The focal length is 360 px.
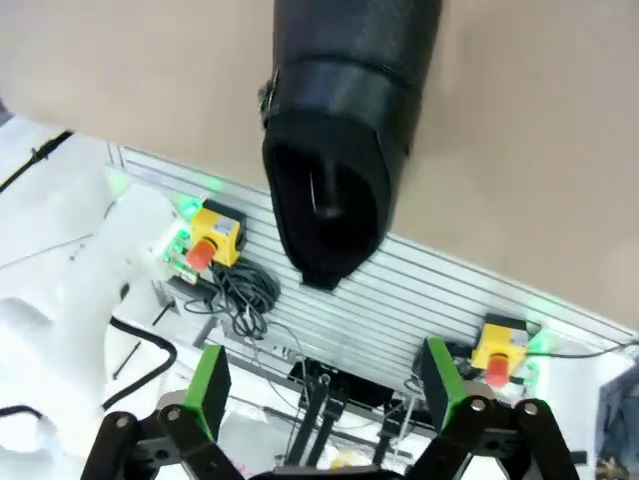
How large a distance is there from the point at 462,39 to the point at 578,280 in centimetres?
22.1

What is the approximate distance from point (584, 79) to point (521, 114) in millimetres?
48

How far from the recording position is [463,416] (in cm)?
10.3

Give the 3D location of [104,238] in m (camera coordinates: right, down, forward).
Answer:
(-0.352, -0.014, 0.521)

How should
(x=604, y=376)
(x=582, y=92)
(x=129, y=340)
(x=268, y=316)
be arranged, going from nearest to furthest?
(x=582, y=92)
(x=604, y=376)
(x=268, y=316)
(x=129, y=340)

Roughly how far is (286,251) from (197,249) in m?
0.37

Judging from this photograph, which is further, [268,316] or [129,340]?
[129,340]

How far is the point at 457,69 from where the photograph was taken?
7.23 inches

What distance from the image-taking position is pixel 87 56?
26.3cm

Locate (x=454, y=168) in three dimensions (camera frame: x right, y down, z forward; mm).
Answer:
(93, -54, 233)

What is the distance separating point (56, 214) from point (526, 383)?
102.3 cm

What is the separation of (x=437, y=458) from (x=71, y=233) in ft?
2.87

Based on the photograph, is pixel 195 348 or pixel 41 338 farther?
pixel 195 348

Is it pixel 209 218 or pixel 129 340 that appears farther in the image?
pixel 129 340

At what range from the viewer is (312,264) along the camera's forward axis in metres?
0.20

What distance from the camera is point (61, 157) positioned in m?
0.68

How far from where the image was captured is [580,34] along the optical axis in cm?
13.5

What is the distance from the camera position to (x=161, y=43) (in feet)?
0.77

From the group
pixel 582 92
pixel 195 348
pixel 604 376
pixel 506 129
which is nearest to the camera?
pixel 582 92

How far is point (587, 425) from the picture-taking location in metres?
0.40

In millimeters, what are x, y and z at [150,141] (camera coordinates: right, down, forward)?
(-167, -104, 320)

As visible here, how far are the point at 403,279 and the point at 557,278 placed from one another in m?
0.29

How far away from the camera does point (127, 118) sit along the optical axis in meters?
0.31
